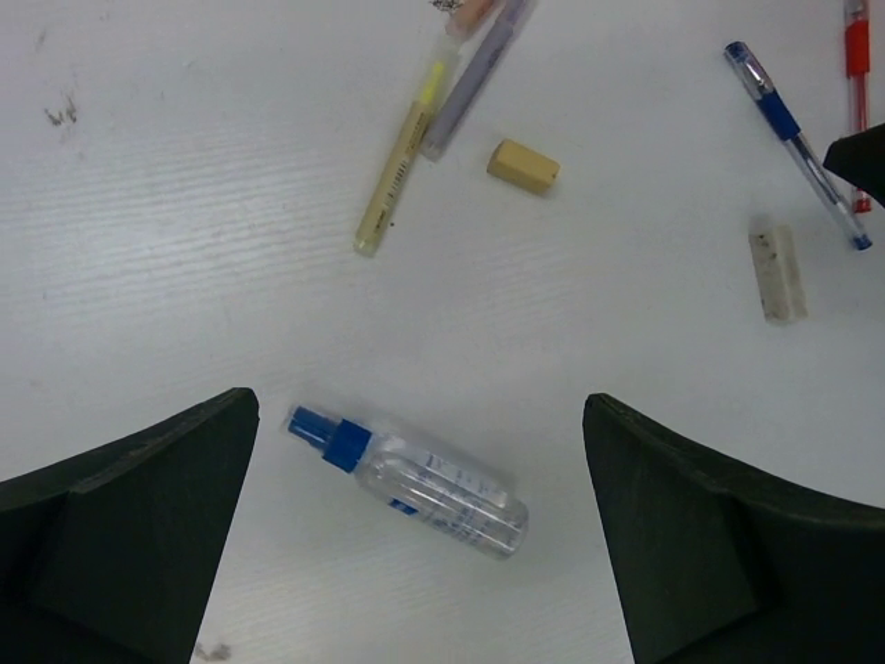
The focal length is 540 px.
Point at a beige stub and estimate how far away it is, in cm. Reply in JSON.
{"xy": [517, 165], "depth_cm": 27.1}
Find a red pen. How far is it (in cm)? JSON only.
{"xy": [855, 40], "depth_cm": 32.2}
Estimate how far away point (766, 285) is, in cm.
31.3
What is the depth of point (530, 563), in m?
0.30
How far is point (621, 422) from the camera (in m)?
0.12
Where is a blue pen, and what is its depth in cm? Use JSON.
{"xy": [757, 82], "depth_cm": 30.8}
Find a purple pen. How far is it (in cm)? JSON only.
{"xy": [480, 68], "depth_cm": 28.2}
